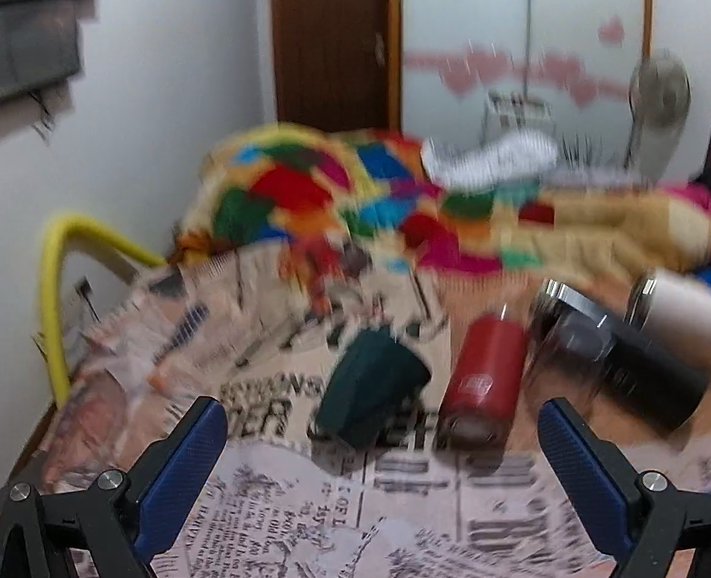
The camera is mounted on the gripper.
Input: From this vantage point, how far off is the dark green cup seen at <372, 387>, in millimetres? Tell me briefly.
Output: Roughly 274 mm from the viewpoint.
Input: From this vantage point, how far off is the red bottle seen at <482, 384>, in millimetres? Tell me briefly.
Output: Roughly 260 mm from the viewpoint.
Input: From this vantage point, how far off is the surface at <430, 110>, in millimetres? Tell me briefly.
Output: Roughly 1929 mm from the viewpoint.
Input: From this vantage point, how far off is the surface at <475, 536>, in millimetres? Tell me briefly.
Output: Roughly 218 mm from the viewpoint.
